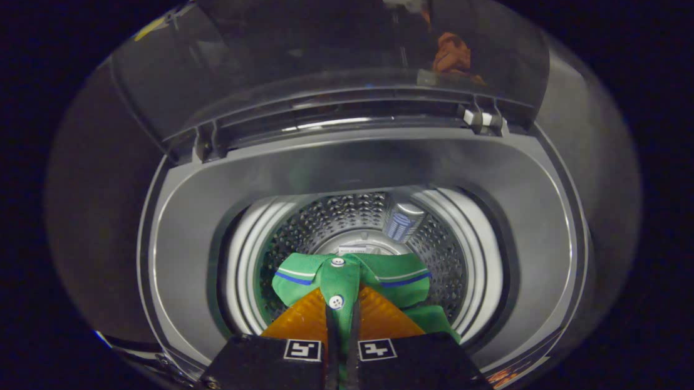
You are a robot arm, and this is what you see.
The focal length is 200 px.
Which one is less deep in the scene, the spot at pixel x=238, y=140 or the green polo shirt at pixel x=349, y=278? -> green polo shirt at pixel x=349, y=278
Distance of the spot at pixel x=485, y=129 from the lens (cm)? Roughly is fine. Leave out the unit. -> 12
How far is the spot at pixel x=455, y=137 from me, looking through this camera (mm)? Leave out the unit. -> 121
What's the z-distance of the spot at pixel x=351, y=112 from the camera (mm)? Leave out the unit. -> 145
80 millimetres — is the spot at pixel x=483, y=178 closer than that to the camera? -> no
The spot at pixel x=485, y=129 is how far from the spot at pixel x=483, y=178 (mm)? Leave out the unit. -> 47
